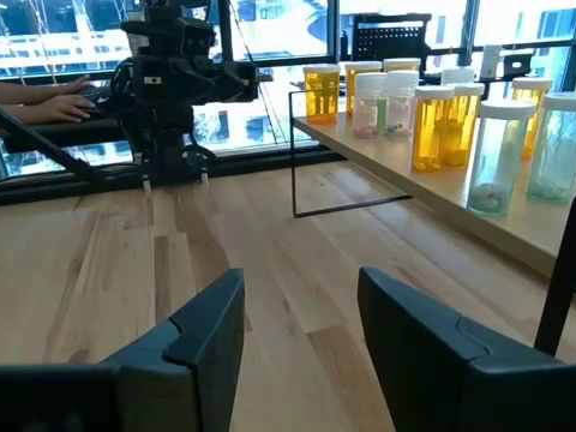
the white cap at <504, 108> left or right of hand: Right
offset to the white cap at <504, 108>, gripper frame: Right by 107 mm, up by 39 mm, forward by 107 mm
